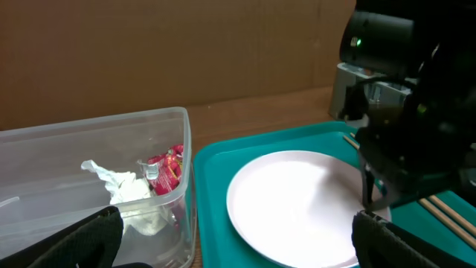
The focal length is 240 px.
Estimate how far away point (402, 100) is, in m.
0.347
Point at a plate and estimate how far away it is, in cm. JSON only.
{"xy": [294, 193], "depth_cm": 31.4}
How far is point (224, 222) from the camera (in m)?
0.291
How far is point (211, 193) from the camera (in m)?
0.335
